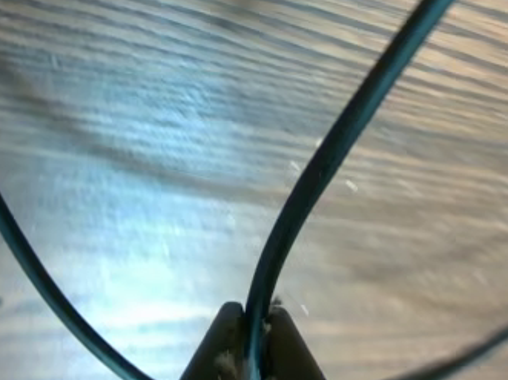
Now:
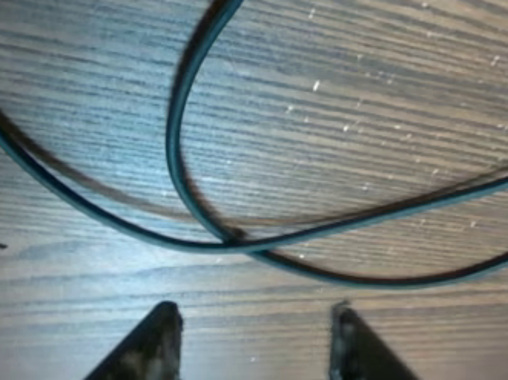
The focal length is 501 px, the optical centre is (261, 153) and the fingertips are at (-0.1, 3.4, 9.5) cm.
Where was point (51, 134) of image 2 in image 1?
[51, 194]
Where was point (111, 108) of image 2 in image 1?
[113, 167]
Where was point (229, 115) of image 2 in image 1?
[232, 172]
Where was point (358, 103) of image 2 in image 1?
[364, 161]
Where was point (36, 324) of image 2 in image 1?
[31, 378]
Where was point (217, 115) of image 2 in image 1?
[219, 172]
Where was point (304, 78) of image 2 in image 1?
[310, 138]
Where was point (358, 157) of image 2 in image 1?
[362, 212]
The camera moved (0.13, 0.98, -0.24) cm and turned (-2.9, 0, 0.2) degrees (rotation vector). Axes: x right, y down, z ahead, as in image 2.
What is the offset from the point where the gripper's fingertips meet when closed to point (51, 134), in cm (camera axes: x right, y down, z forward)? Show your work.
Match in image 1: (51, 194)
Lens distortion: small
Corrected for the turn = (51, 194) rotated by (2.9, 0, -0.2) degrees = (52, 169)
Parallax in y = 169 - 134 = 35 px
Pixels from centre = 169 - 153 = 16 px
Depth = (focal length * move down - pixels from centre * move ahead) / parallax = (501 * 0.98 - 16 * (-0.24)) / 35 = (490.98 - (-3.84)) / 35 = 494.82 / 35 = 14.1 cm
Right of the camera = (x - centre x) * depth / focal length = (51 - 261) * 14.1 / 501 = -5.9 cm
Down from the camera = (y - centre y) * depth / focal length = (134 - 153) * 14.1 / 501 = -0.5 cm
Offset = (right, down, depth) - fingertips = (-5.9, -0.5, 14.1) - (-0.1, 3.4, 9.5) = (-5.8, -3.9, 4.6) cm
Would closing now pinch that exact spot? no
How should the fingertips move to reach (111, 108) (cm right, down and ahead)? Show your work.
Match in image 1: (113, 167)
Lens distortion: small
Corrected for the turn = (113, 167) rotated by (2.9, 0, -0.2) degrees = (113, 142)
Parallax in y = 142 - 108 = 34 px
Pixels from centre = 142 - 153 = -11 px
Depth = (focal length * move down - pixels from centre * move ahead) / parallax = (501 * 0.98 - (-11) * (-0.24)) / 34 = (490.98 - 2.64) / 34 = 488.34 / 34 = 14.4 cm
Right of the camera = (x - centre x) * depth / focal length = (111 - 261) * 14.4 / 501 = -4.3 cm
Down from the camera = (y - centre y) * depth / focal length = (108 - 153) * 14.4 / 501 = -1.3 cm
Offset = (right, down, depth) - fingertips = (-4.3, -1.3, 14.4) - (-0.1, 3.4, 9.5) = (-4.2, -4.7, 4.9) cm
Would closing now pinch that exact spot? no
